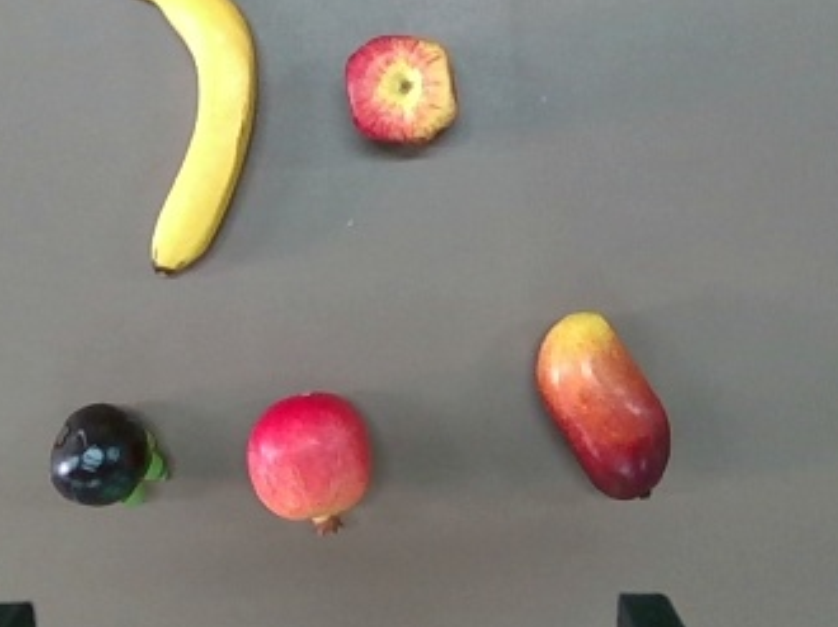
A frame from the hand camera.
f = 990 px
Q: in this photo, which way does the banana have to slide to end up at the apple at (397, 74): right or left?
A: right
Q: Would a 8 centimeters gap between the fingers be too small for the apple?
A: no
